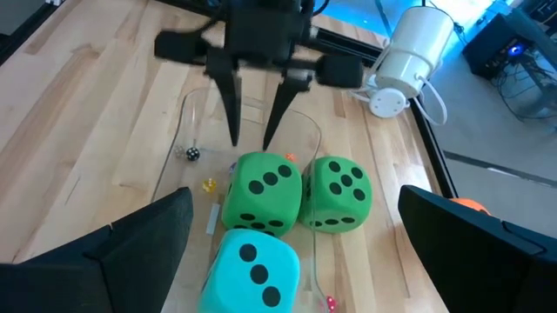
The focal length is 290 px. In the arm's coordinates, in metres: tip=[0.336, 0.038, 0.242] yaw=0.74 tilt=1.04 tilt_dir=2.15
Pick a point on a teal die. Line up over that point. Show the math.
Teal die: at (252, 269)
Where the gripper would land: (235, 297)
Gap right in the image ≈ 0.014 m
Gap up in the image ≈ 0.024 m
Image right, in the arm's axes = (cos(yaw), sin(yaw)) = (cos(0.74), sin(0.74)) = (0.738, 0.674)
Image up, in the arm's axes = (-sin(yaw), cos(yaw)) = (-0.674, 0.738)
Move = gap right × image right + gap up × image up = 0.014 × (0.738, 0.674) + 0.024 × (-0.674, 0.738) = (-0.006, 0.027) m
Target = tip + move = (0.336, 0.038) + (-0.006, 0.027) = (0.330, 0.065) m
Length of the move = √((-0.006)² + 0.027²) = 0.028 m
Lined up before moving (within 0.02 m)? 0.028 ≥ 0.02, so no
